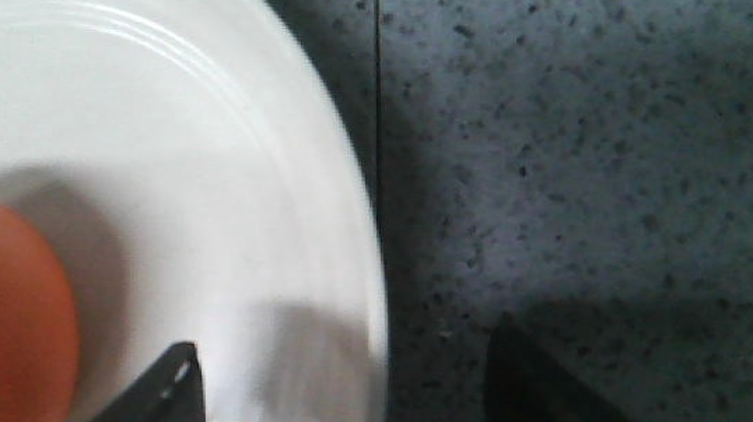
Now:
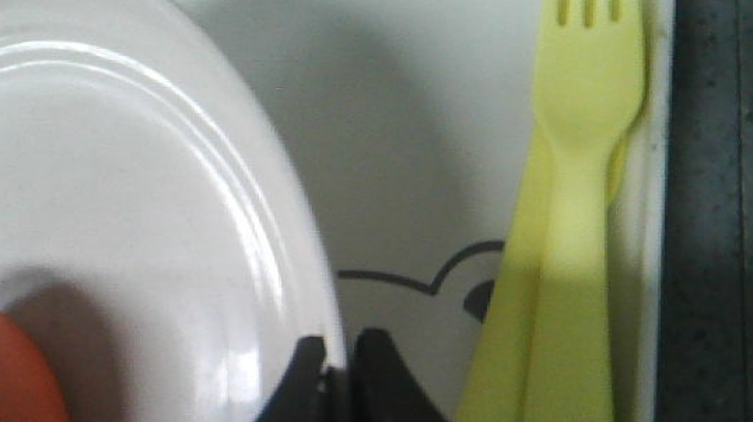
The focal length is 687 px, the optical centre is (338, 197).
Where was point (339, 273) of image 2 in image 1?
out of view
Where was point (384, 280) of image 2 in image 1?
out of view
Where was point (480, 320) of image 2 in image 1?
out of view
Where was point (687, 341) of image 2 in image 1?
out of view
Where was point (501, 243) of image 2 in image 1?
out of view
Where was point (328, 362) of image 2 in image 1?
on the gripper
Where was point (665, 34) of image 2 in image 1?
out of view
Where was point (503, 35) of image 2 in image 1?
out of view
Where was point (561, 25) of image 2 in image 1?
out of view
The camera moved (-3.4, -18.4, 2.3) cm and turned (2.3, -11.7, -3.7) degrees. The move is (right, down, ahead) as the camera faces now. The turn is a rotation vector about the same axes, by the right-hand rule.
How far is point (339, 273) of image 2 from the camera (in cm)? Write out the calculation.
In image 1: out of view, so can't triangulate
Estimated depth ≈ 19.6 cm
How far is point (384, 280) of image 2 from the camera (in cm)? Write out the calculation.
In image 1: out of view, so can't triangulate
Estimated depth ≈ 19.0 cm
